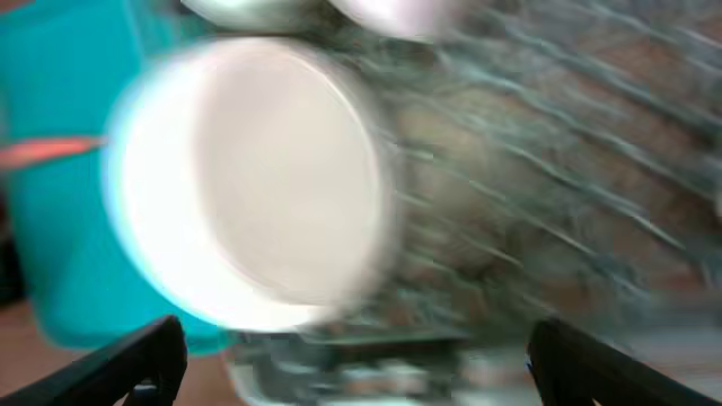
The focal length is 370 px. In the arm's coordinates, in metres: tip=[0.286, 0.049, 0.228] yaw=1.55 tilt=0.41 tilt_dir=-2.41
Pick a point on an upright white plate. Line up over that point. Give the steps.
Upright white plate: at (254, 182)
Where the gripper would land: (436, 208)
Error right in the image: about -0.084 m
Error up in the image: about 0.031 m
Image right, in the arm's axes = (cos(yaw), sin(yaw)) = (cos(1.55), sin(1.55)) = (0.021, 1.000)
Image up, in the arm's axes = (-sin(yaw), cos(yaw)) = (-1.000, 0.021)
Move = error right * image right + error up * image up = -0.084 * (0.021, 1.000) + 0.031 * (-1.000, 0.021) = (-0.033, -0.083) m
New position = tip + move = (0.286, 0.049) + (-0.033, -0.083) = (0.253, -0.034) m
Length of the move = sqrt((-0.033)^2 + (-0.083)^2) = 0.089 m
Lined up before moving (within 0.02 m)? 0.089 >= 0.02, so no
